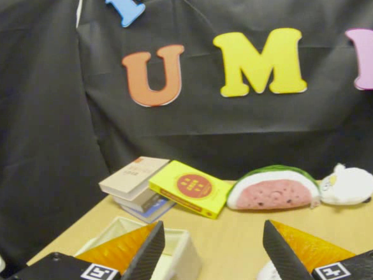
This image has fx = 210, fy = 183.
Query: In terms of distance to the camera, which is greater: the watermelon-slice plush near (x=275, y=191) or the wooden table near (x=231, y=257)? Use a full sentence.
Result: Of the two, the watermelon-slice plush near (x=275, y=191) and the wooden table near (x=231, y=257), the farther is the watermelon-slice plush.
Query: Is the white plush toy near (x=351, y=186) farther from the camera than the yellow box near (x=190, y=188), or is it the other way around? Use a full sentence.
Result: Of the white plush toy near (x=351, y=186) and the yellow box near (x=190, y=188), the more distant from the viewpoint is the yellow box.
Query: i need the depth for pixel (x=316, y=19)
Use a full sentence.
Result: In this image, the depth of pixel (x=316, y=19) is roughly 55.9cm.
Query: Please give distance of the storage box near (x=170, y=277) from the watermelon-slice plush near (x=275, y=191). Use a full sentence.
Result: The Euclidean distance from the storage box near (x=170, y=277) to the watermelon-slice plush near (x=275, y=191) measures 42.2cm.
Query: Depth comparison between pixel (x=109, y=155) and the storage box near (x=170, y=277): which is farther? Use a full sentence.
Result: Checking pixel (x=109, y=155) against the storage box near (x=170, y=277), the farther from the camera turns out to be pixel (x=109, y=155).
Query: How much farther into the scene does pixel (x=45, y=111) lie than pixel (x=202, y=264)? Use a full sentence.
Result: The additional distance from the camera to pixel (x=45, y=111), beyond pixel (x=202, y=264), is 43.0cm.
